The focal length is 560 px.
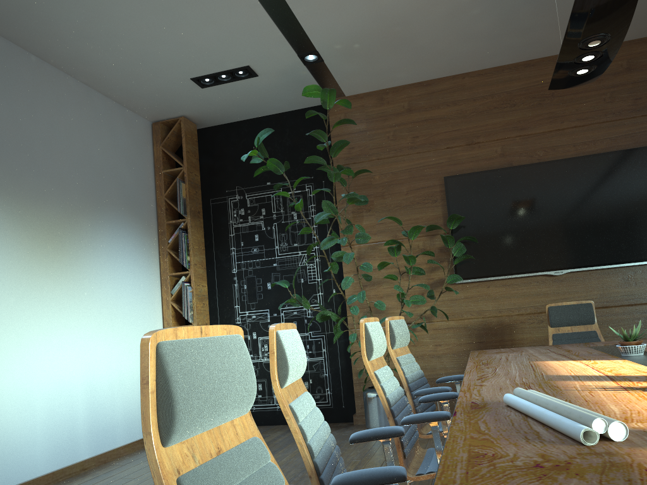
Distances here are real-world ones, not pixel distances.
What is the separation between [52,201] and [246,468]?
4559 millimetres

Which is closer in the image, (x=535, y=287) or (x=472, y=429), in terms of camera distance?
(x=472, y=429)

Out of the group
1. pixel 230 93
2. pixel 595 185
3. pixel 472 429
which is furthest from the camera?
pixel 230 93

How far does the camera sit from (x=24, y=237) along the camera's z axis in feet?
15.2

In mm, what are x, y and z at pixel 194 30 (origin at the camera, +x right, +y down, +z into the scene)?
(-1111, -2044, 4811)

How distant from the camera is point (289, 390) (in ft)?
6.15

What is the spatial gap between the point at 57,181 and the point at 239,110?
2363mm

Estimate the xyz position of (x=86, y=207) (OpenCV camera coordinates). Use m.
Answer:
(-2.30, -0.59, 5.44)

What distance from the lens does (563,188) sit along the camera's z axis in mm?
5696

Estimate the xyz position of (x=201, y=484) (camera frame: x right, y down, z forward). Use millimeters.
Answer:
(-218, 388, 1003)

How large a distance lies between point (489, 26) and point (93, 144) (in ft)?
13.2

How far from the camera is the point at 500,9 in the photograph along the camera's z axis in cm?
491

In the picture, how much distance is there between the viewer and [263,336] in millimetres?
6641

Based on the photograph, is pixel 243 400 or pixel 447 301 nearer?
pixel 243 400

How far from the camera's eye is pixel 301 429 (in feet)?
5.74

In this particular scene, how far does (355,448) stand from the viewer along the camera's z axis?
4.97 meters

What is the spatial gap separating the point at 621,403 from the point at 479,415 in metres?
0.42

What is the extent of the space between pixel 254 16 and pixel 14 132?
7.29 ft

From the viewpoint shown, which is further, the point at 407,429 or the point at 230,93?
the point at 230,93

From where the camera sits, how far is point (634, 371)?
7.70ft

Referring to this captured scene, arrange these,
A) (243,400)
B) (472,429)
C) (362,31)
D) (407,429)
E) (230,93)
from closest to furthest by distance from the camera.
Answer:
1. (243,400)
2. (472,429)
3. (407,429)
4. (362,31)
5. (230,93)

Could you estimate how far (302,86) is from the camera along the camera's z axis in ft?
20.0

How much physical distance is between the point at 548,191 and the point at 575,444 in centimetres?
499
